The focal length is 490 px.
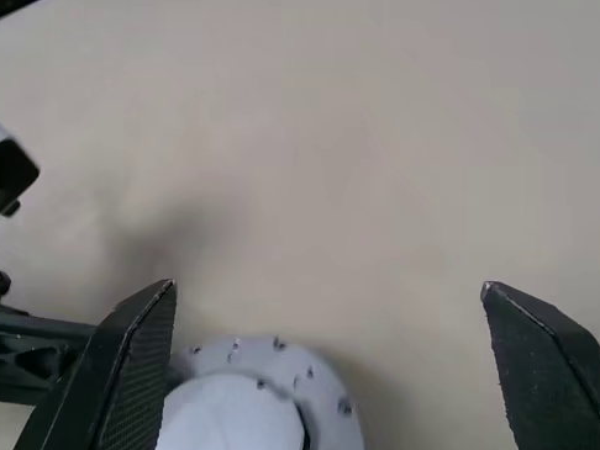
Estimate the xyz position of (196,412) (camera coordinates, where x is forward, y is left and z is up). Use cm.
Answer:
(15.2, 3.2, -5.9)

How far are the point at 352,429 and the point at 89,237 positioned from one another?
0.172 m

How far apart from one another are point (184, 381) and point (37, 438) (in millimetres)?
103

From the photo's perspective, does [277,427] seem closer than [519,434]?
No

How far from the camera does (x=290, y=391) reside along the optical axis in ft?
0.496

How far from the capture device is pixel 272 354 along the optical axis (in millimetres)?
161

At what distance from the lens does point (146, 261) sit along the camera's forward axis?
229 millimetres

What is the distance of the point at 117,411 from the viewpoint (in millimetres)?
67

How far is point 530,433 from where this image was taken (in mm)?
83

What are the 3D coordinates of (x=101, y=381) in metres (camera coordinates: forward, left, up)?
(0.068, 0.028, -0.022)

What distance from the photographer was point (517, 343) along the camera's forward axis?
0.090 meters

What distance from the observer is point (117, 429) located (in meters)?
0.067

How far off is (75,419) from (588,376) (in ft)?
0.236

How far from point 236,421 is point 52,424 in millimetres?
92

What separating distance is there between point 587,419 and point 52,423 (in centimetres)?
7.3

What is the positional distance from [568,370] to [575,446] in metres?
0.011

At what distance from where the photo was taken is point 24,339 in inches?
5.80

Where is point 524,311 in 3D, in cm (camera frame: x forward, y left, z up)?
(8.9, -4.0, -1.6)

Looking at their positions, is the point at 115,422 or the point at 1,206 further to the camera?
the point at 1,206

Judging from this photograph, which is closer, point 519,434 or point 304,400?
point 519,434

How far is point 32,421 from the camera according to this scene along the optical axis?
0.063m
